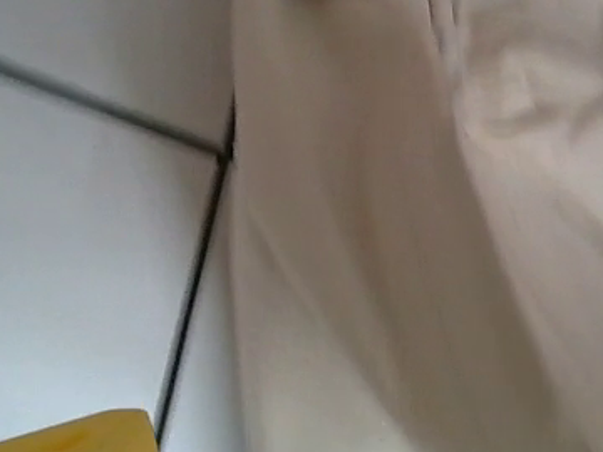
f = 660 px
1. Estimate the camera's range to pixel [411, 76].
Around 7.8 inches.
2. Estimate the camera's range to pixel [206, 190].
Around 8.0 inches.
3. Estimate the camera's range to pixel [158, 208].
Around 7.7 inches.
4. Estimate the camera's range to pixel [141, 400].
Around 7.4 inches.
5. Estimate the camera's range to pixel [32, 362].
Around 6.9 inches.
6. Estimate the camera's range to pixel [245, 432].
Around 7.9 inches.
